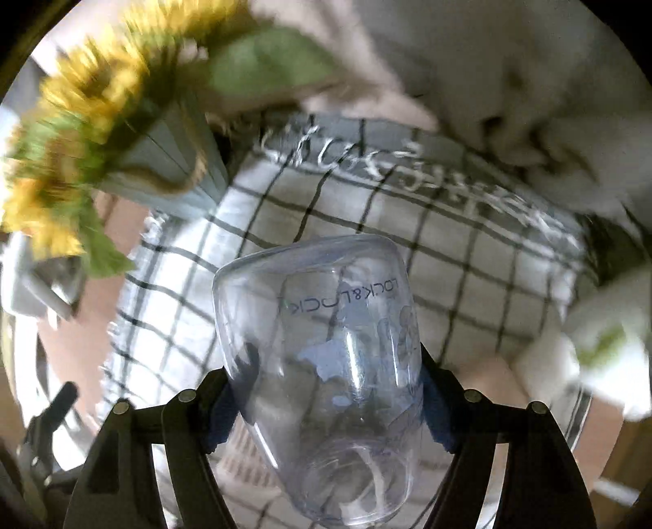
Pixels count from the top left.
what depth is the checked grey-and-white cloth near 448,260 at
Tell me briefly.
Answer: The range from the camera to the checked grey-and-white cloth near 448,260 is 23.9 cm.
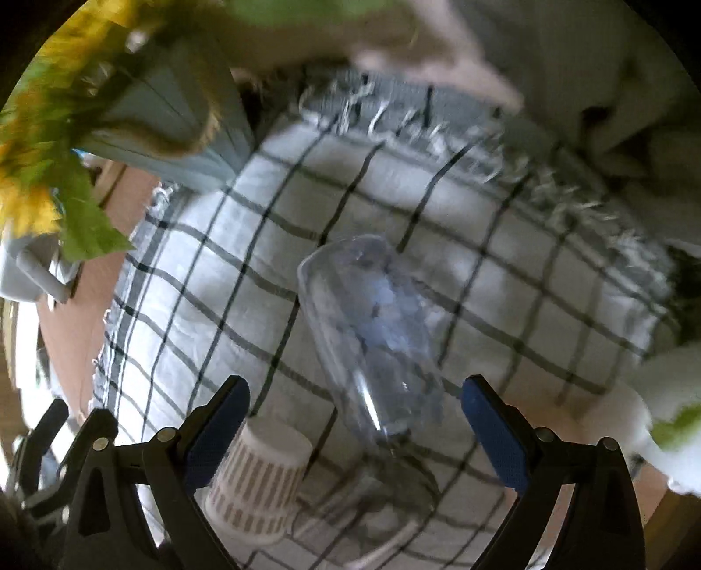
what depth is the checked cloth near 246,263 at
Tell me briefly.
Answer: The range from the camera to the checked cloth near 246,263 is 23.3 cm.
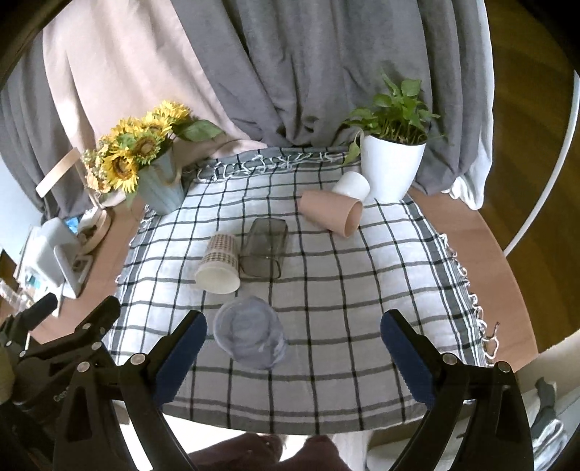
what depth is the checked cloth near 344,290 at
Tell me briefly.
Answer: The range from the camera to the checked cloth near 344,290 is 34.7 cm.
